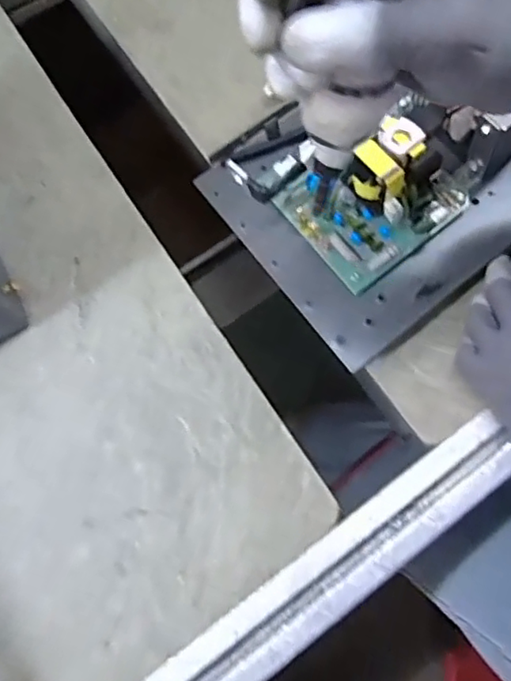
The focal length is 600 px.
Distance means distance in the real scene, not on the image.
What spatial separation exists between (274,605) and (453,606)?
0.741 ft

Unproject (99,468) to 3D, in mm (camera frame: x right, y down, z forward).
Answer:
(-101, 77, 429)

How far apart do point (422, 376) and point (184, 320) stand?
0.173 meters

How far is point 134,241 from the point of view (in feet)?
1.543

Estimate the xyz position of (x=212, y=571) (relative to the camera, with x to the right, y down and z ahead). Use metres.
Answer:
(-0.024, 0.136, 0.406)

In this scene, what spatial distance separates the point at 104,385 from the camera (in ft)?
1.453

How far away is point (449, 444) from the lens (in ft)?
1.314

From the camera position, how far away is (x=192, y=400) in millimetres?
432

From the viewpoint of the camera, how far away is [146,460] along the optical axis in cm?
42.6

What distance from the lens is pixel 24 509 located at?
430 mm

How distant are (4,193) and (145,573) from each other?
313 millimetres

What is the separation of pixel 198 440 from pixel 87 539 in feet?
0.298

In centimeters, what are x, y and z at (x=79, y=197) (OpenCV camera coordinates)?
(-14.2, -12.3, 48.8)

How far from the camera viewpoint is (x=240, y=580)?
1.319ft

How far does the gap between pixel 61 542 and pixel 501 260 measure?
0.343m

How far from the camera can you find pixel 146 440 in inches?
16.92

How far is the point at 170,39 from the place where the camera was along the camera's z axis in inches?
20.31
